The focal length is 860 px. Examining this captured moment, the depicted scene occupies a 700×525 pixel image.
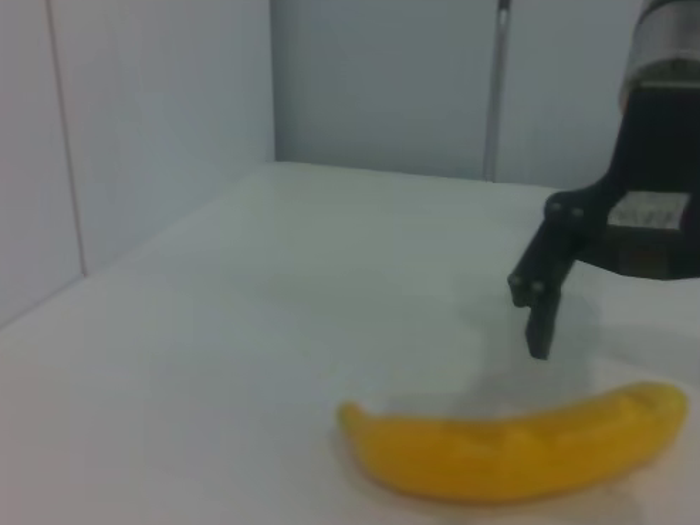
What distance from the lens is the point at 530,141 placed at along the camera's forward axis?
3.078 feet

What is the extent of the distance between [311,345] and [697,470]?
0.770ft

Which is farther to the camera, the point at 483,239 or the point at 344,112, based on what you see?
the point at 344,112

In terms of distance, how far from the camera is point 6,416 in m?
0.488

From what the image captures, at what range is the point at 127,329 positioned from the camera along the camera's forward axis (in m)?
0.589

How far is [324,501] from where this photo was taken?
41.7 centimetres

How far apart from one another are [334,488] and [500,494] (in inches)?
3.18

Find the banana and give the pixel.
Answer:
(518,450)

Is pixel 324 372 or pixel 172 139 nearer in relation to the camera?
pixel 324 372

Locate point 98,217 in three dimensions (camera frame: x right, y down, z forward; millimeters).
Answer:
(-204, -36, 693)

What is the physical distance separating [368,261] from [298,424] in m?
0.247

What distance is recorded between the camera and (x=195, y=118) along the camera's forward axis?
82.4 centimetres

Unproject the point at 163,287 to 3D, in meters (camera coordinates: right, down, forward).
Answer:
(-0.143, 0.019, 0.658)

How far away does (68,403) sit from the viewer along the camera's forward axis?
0.500 m

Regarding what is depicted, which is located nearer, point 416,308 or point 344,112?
point 416,308

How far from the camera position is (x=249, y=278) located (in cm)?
67.2

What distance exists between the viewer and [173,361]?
0.547 meters

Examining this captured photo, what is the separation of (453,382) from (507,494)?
11.1 centimetres
